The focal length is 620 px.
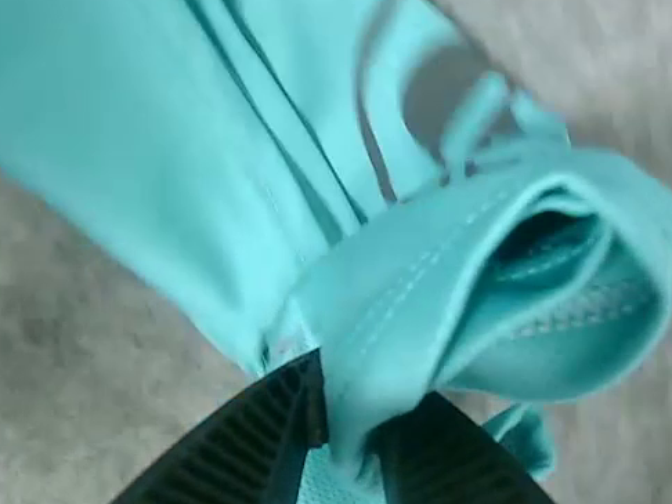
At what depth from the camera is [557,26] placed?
19.7cm

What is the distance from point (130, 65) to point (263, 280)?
7.7 centimetres

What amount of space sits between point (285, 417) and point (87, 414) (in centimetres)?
15.8

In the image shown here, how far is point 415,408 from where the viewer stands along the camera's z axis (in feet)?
0.379

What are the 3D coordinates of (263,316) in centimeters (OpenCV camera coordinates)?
(-2.4, 2.2, 20.9)

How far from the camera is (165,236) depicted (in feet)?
0.682

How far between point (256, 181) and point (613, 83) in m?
0.122

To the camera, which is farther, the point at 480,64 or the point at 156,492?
the point at 480,64

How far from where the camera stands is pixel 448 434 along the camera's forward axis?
105mm

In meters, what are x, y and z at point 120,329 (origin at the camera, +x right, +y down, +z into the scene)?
(-0.077, 0.028, 0.231)

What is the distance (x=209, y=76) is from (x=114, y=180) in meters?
0.044

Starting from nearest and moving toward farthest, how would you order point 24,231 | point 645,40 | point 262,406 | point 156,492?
point 156,492 → point 262,406 → point 645,40 → point 24,231

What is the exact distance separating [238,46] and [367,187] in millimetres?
60

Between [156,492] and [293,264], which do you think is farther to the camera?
[293,264]

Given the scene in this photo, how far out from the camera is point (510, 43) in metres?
0.199

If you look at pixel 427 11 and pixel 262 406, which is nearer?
pixel 262 406

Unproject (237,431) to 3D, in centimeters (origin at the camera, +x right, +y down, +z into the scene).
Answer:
(-1.6, 3.0, 10.4)

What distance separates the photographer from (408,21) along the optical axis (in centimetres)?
19.8

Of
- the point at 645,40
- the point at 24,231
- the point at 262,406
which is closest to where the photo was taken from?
the point at 262,406

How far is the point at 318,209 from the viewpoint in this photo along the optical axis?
8.04 inches

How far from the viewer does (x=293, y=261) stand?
20.3 cm

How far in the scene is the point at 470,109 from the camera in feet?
0.668

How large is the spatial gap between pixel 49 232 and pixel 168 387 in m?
0.068
